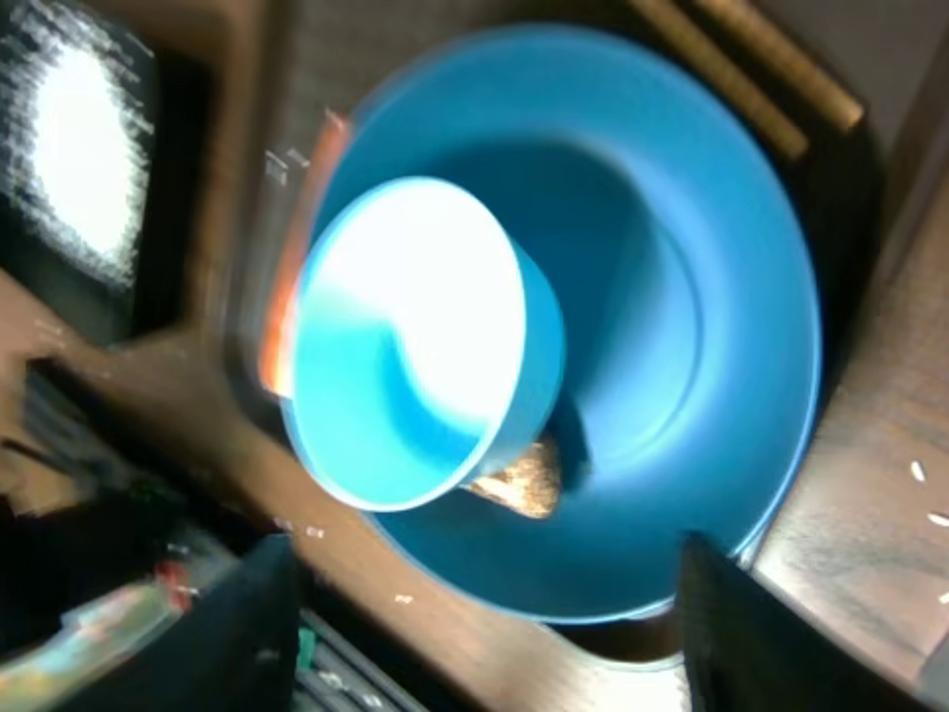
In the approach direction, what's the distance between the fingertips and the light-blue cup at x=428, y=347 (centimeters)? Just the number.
17

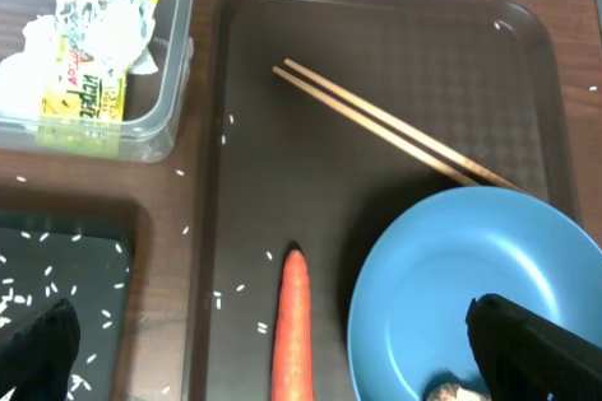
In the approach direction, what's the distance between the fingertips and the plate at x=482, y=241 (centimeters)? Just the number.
19

